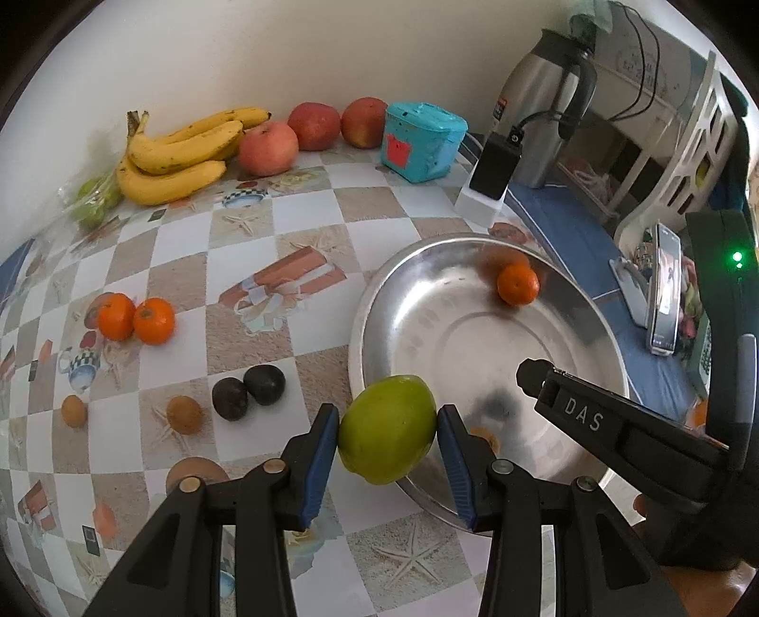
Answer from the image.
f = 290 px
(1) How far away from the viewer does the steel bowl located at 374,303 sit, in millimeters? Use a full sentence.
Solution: The distance from the camera to the steel bowl located at 374,303 is 191 mm.
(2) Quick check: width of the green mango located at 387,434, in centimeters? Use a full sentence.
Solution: The estimated width of the green mango located at 387,434 is 4.9 cm.
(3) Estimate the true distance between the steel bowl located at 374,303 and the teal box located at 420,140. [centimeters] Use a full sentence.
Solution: The vector from the steel bowl located at 374,303 to the teal box located at 420,140 has a length of 20.9 cm.
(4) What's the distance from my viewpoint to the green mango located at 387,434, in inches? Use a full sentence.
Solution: The green mango located at 387,434 is at a depth of 4.1 in.
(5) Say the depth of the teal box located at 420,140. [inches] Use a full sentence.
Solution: The distance between the lens and the teal box located at 420,140 is 10.4 in.
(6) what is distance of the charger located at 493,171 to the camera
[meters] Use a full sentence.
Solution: Seen from the camera, the charger located at 493,171 lies at a depth of 0.250 m.
